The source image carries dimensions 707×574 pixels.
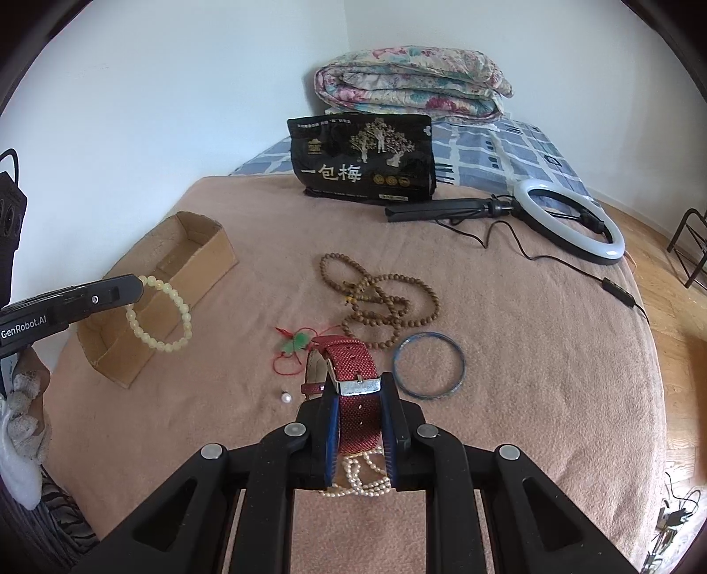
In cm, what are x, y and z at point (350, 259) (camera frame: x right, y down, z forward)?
(-0.7, -5.9, 33.9)

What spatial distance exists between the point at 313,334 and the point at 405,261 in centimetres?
14.8

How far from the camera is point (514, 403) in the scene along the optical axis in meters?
0.208

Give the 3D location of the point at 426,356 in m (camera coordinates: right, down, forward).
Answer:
(0.067, 0.047, 0.251)

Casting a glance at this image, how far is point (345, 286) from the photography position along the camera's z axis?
0.314 meters

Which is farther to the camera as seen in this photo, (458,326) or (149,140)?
(149,140)

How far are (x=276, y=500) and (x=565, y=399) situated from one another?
0.277 m

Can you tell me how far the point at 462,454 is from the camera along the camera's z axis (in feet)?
0.207

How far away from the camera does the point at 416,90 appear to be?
0.754m

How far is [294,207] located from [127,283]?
1.155 feet

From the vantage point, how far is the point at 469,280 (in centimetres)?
30.7

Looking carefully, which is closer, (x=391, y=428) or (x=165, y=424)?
(x=391, y=428)

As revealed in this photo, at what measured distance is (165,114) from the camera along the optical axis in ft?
1.293

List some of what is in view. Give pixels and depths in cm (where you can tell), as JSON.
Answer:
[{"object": "black snack bag", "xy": [363, 159], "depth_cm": 37.3}, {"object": "bracelet", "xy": [161, 316]}, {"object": "red watch", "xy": [351, 375], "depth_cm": 10.1}, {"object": "brown bead necklace", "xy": [376, 300]}, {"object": "red-corded green charm", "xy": [296, 345], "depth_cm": 27.1}, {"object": "folded floral quilt", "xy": [411, 82], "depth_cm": 72.4}]

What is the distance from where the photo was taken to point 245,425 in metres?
0.221

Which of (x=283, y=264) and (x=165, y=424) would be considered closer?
(x=165, y=424)

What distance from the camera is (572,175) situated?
1.816ft

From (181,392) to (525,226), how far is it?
53.5 centimetres
